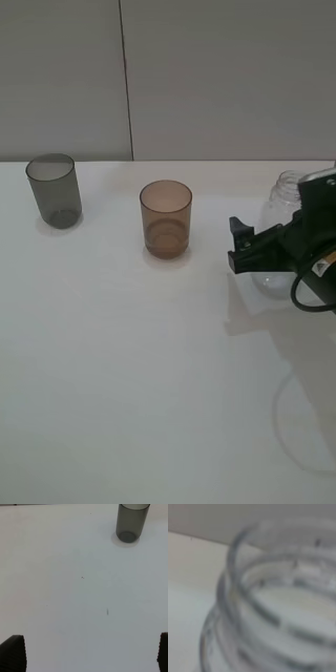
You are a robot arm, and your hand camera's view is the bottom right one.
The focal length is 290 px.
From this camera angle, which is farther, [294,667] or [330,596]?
[330,596]

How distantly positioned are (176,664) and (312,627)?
143mm

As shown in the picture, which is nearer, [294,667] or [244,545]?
[294,667]

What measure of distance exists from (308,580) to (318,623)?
0.073m

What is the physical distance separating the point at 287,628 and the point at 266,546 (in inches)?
5.22

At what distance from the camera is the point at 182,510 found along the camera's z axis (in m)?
0.396

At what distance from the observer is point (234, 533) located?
0.389 metres

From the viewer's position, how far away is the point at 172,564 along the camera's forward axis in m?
0.349

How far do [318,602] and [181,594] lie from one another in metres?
0.155

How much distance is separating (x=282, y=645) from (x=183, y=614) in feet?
0.334

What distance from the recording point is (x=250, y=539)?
0.385 m

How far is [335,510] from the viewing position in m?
0.329

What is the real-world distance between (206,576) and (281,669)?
144 millimetres

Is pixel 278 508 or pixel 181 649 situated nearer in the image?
pixel 181 649

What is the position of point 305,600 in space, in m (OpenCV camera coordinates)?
(0.062, 0.014, 0.336)

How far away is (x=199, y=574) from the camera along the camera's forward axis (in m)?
0.341

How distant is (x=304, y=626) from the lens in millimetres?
302

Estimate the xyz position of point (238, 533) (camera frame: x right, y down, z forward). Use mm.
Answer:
(-18, -73, 387)

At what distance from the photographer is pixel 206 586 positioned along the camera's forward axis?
324 mm

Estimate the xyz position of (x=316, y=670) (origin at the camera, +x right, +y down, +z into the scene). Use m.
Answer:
(0.058, 0.074, 0.260)

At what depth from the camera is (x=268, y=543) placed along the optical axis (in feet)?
1.254
